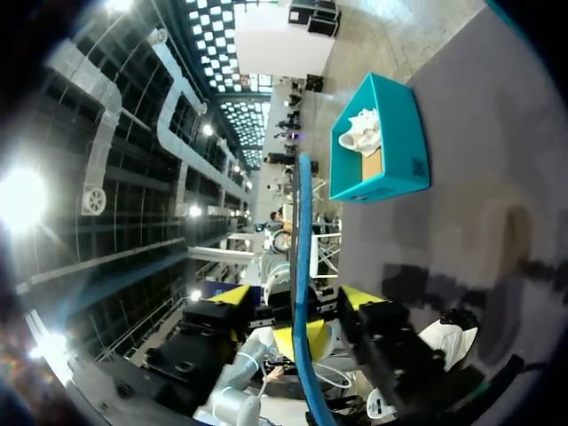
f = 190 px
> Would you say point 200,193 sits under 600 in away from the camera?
yes
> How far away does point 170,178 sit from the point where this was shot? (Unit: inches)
around 209.1 in
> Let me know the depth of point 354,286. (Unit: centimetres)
around 71.6 cm
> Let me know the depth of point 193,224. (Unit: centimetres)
around 656.0 cm
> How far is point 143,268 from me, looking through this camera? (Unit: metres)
around 4.006 m
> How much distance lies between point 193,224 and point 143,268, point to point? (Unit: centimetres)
around 287.0 cm
